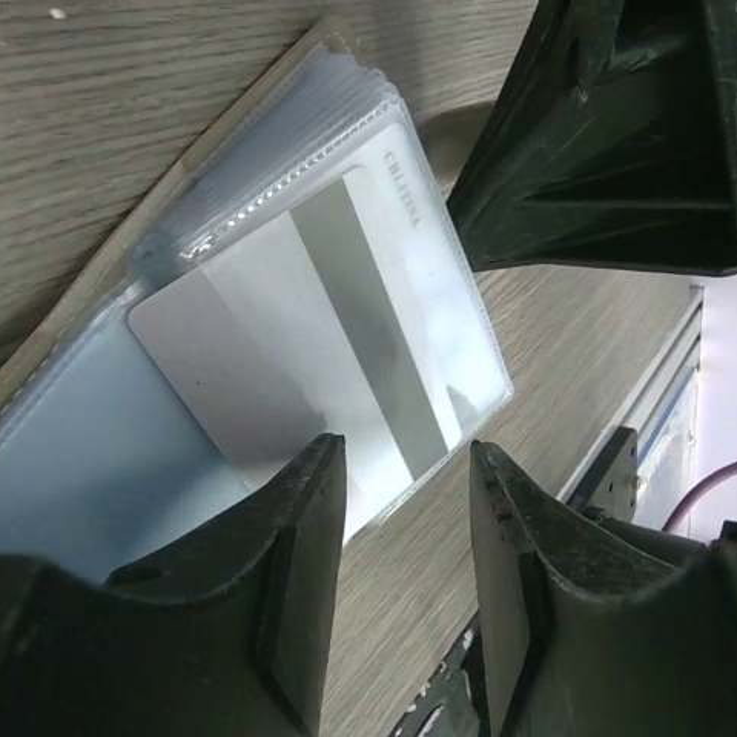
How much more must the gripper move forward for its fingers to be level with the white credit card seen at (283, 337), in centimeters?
Approx. 0.7 centimeters.
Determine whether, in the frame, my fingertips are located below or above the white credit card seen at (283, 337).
Below.
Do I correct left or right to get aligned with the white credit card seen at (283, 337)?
Left.
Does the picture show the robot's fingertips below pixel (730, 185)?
Yes.
